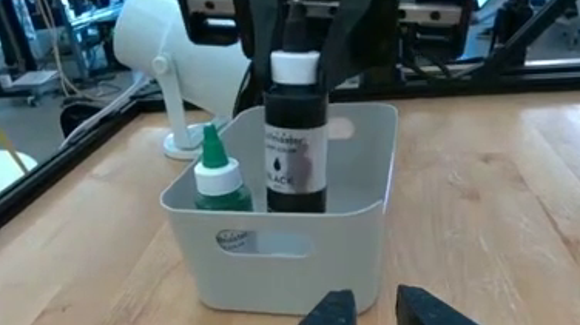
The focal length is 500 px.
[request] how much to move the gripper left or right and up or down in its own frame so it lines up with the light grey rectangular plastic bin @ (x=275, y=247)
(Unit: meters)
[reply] Left: 0.042 meters, down: 0.071 meters
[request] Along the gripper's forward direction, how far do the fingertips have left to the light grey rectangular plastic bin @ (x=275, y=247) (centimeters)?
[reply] 19.1 centimeters
